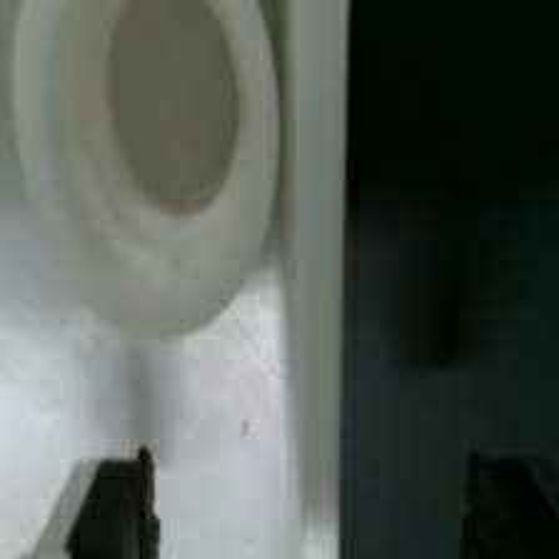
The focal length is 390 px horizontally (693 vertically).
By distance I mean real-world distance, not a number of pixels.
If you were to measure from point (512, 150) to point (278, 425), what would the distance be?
0.07 metres

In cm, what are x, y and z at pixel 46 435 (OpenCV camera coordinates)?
(-5.6, 2.1, 9.3)

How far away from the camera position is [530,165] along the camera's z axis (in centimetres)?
9.1

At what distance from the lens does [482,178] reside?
0.09 meters

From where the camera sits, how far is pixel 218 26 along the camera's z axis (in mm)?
78

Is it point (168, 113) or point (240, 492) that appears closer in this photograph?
point (168, 113)

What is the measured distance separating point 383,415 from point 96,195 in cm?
7.3

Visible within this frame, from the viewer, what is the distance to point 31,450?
93 millimetres

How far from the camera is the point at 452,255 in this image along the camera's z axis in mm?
94

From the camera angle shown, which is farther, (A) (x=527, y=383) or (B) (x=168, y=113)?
(A) (x=527, y=383)

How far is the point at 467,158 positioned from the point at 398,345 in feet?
0.10

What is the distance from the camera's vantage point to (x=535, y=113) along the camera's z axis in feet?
0.29

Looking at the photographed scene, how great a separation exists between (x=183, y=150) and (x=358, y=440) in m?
0.06

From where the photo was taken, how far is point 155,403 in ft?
0.31

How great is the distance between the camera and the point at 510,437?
10.7cm

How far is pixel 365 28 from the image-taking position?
8.1 centimetres

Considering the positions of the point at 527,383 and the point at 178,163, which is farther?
the point at 527,383

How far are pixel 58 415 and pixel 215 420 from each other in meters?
0.04

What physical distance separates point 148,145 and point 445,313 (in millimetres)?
72

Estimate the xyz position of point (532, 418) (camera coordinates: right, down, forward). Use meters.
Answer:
(0.067, 0.022, 0.106)

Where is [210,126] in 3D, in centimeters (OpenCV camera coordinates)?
(-1.5, -1.8, 8.2)
